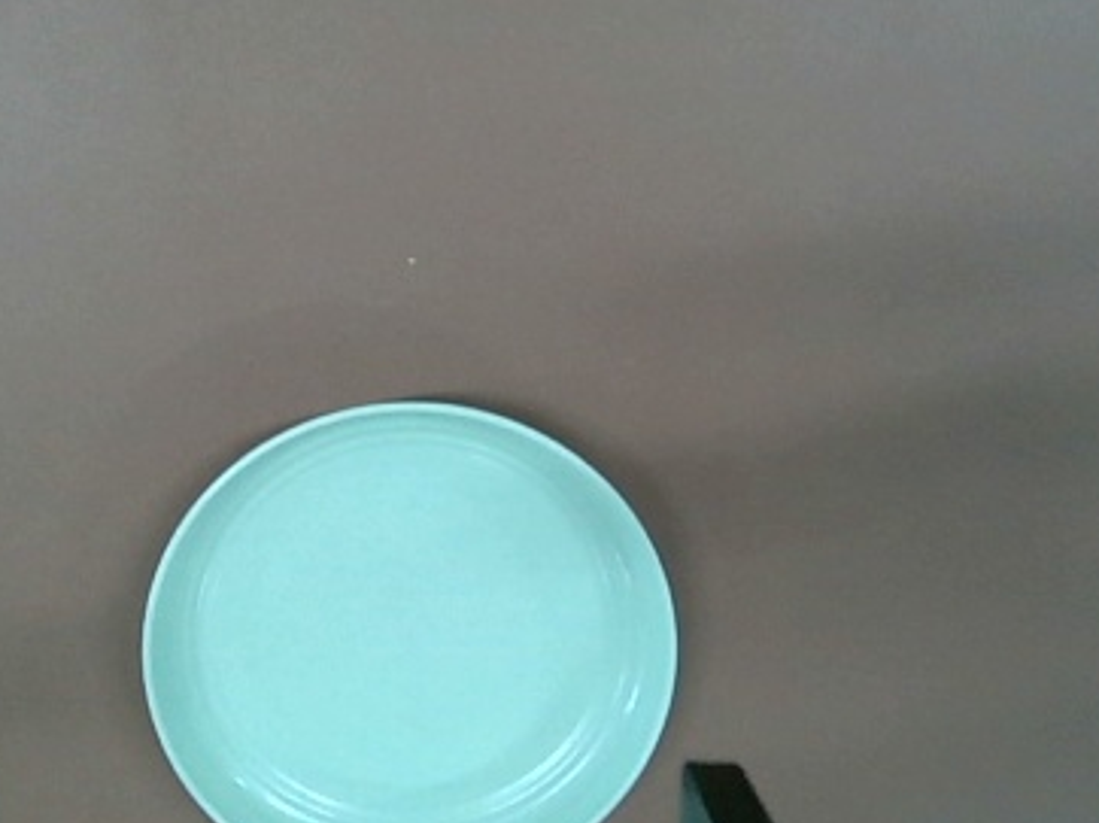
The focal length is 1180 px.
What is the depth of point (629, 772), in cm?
44.6
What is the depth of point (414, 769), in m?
0.466
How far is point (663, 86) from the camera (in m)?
0.415
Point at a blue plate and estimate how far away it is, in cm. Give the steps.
Location: (411, 642)
Edges: (144, 648), (675, 648)
Size in pixels = 675 - 144 = 531 px
True size ≈ 19.8 cm
Distance from the camera = focal length · true size / size in pixels = 1180 · 19.8 / 531 = 44.0 cm
